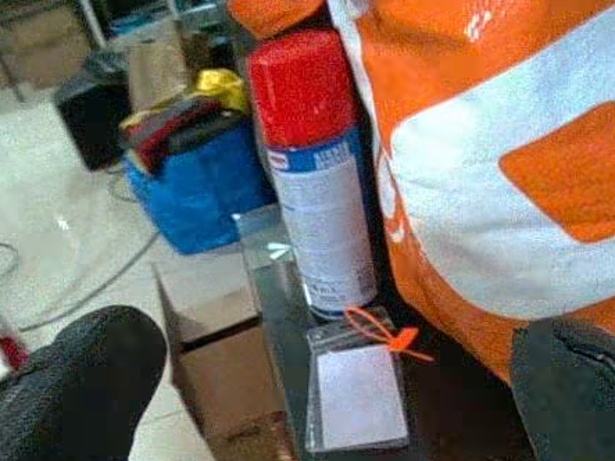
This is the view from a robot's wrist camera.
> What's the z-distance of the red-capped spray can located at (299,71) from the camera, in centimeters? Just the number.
31.3
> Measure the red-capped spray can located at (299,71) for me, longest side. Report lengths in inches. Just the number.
7.5
